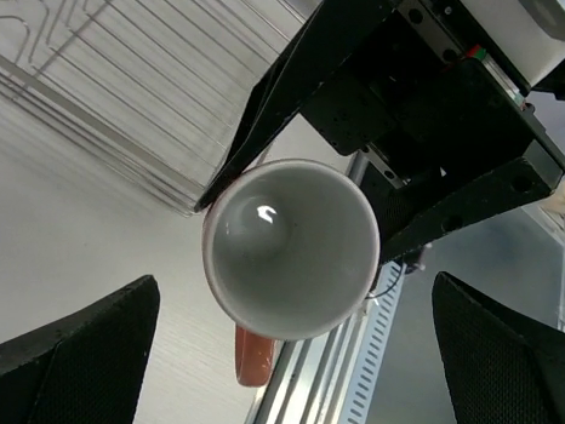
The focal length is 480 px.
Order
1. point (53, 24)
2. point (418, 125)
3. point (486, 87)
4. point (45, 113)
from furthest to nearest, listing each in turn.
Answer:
point (53, 24)
point (45, 113)
point (418, 125)
point (486, 87)

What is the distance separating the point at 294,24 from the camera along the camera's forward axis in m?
0.71

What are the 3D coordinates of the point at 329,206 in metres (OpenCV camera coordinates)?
(0.020, -0.002, 0.202)

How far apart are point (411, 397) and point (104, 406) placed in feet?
1.94

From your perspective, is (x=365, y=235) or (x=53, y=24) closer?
(x=365, y=235)

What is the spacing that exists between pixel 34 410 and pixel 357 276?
0.13 meters

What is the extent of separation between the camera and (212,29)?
0.62 m

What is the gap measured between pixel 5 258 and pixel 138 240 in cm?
11.9

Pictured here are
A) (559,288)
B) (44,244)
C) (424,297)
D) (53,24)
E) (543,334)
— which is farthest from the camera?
(559,288)

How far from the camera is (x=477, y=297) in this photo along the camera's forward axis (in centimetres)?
11.8

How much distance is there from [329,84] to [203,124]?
36.5cm

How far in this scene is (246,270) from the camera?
223 mm

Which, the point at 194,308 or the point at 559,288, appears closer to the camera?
the point at 194,308

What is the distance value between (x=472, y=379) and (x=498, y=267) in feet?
2.56

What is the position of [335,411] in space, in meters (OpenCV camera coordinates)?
(0.062, 0.235, 0.550)

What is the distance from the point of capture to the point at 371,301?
2.070ft

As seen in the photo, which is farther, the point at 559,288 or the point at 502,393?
the point at 559,288

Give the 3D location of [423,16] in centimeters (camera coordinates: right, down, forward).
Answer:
(5.3, -7.4, 17.9)

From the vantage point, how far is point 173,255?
503 millimetres

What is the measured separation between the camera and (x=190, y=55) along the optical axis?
590 millimetres

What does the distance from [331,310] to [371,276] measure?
21 mm

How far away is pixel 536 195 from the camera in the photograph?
0.594ft

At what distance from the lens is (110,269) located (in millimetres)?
464
